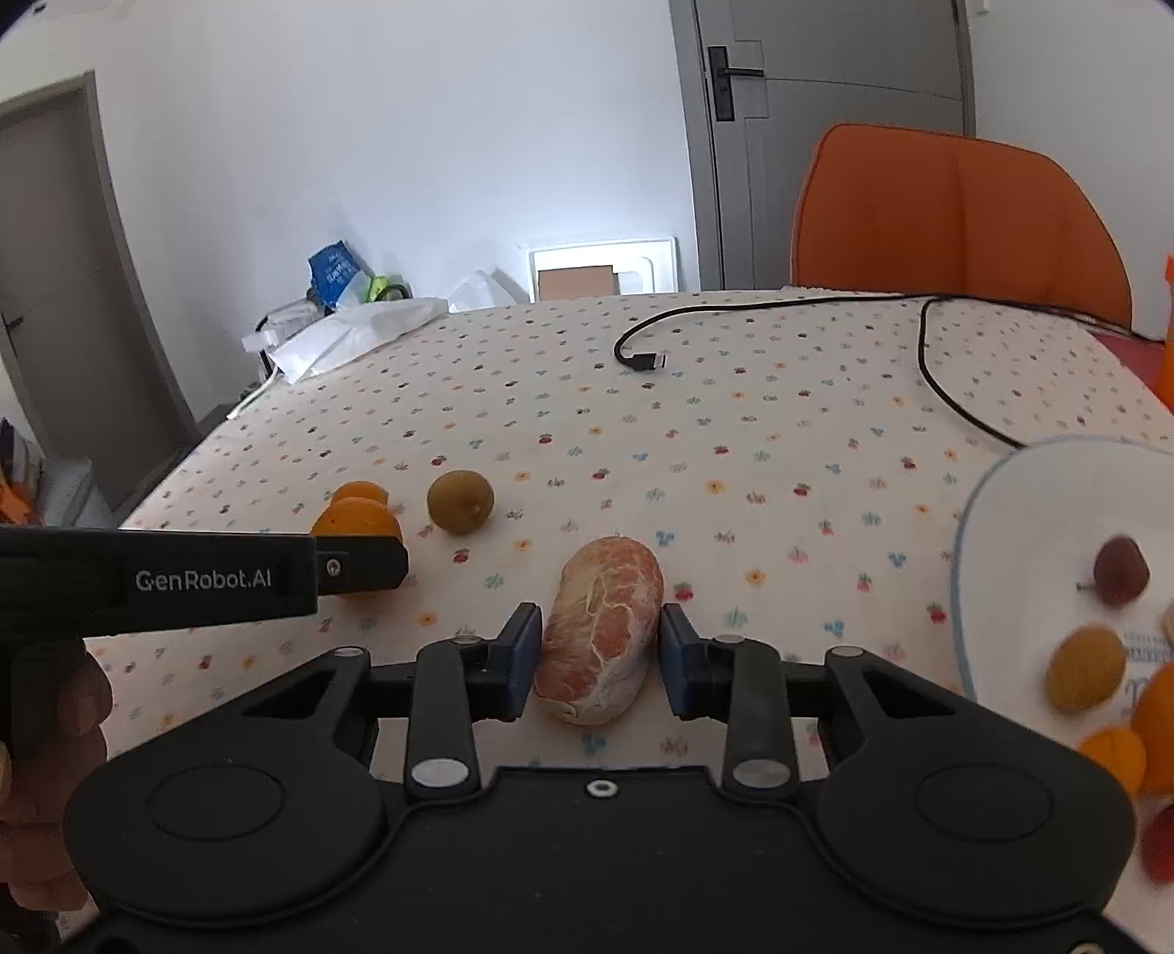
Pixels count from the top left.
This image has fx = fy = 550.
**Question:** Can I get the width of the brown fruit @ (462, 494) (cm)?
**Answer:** 2.8 centimeters

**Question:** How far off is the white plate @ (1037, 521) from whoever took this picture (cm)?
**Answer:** 14.8 centimeters

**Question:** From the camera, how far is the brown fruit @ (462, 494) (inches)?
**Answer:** 8.7 inches

